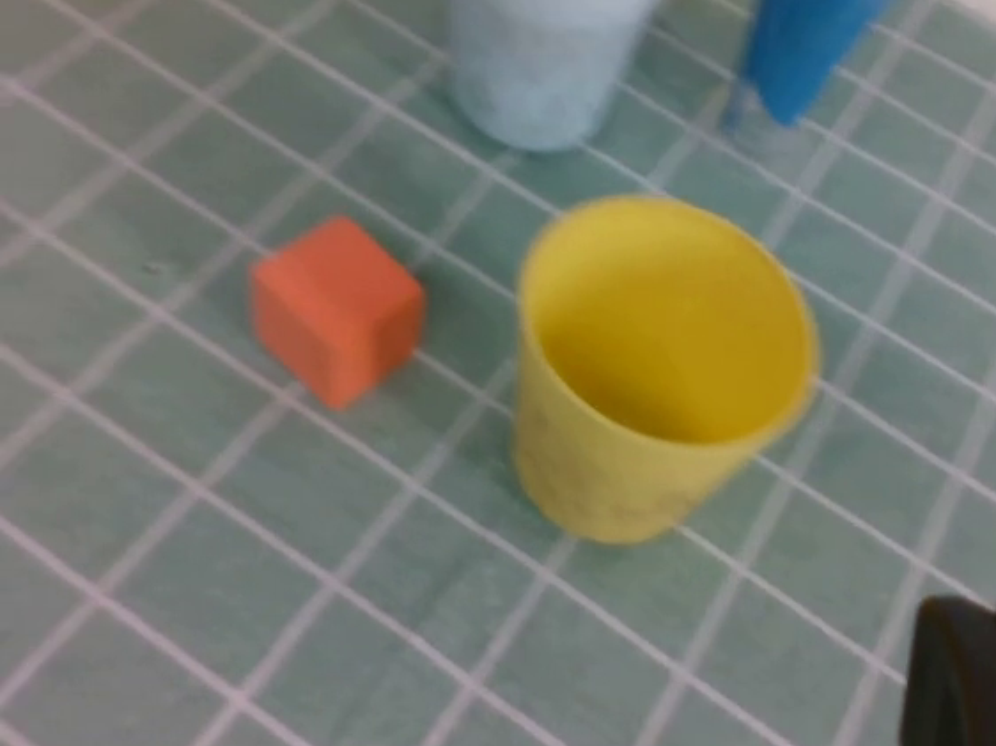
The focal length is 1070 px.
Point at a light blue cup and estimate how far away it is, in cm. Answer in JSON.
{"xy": [541, 46], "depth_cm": 37.0}
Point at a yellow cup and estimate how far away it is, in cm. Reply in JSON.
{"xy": [658, 367], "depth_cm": 34.8}
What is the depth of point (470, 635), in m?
0.32
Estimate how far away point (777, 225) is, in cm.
43.3
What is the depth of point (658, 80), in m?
0.46
